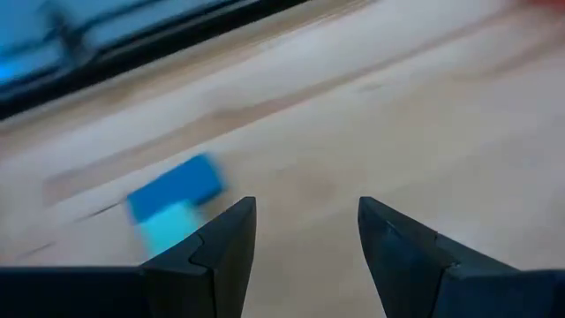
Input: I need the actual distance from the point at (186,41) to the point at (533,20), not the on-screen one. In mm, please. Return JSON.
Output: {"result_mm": 294}
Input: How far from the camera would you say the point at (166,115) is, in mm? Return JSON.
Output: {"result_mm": 231}
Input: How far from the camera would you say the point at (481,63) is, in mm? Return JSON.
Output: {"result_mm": 224}
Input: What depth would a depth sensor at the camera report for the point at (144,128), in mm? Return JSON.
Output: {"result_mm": 228}
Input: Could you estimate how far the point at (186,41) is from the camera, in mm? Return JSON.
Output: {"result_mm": 252}
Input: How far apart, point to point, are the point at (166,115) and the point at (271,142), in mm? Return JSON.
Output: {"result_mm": 90}
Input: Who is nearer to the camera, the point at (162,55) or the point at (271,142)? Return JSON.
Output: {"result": "point at (271,142)"}
